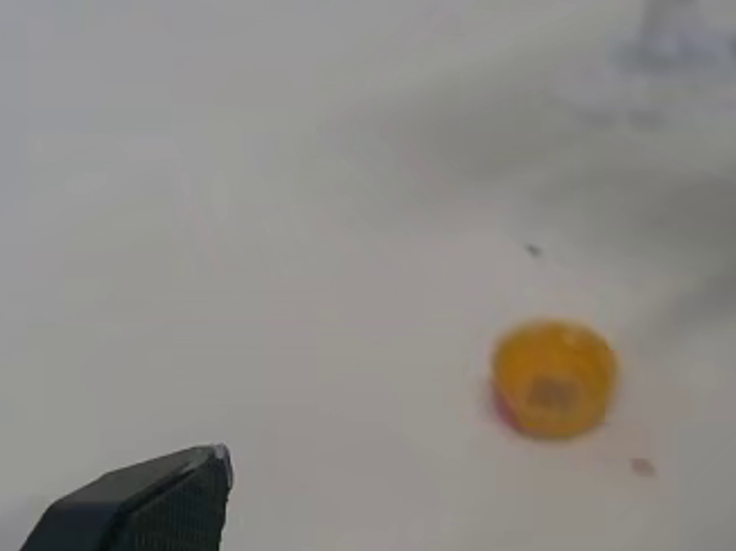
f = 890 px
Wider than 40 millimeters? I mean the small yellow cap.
No
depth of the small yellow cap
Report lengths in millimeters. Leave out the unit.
206
